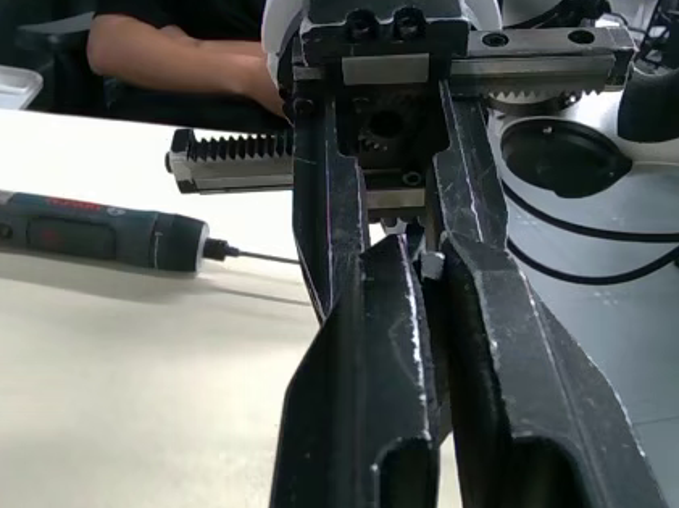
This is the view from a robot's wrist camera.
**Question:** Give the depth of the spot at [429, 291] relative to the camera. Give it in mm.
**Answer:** 84 millimeters

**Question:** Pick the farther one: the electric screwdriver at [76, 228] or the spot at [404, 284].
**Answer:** the electric screwdriver at [76, 228]

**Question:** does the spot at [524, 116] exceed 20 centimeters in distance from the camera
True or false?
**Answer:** true

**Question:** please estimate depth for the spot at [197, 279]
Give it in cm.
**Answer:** 43.9 centimeters

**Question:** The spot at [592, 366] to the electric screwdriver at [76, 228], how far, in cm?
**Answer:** 41.5 centimeters

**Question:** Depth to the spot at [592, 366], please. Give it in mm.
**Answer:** 65 millimeters

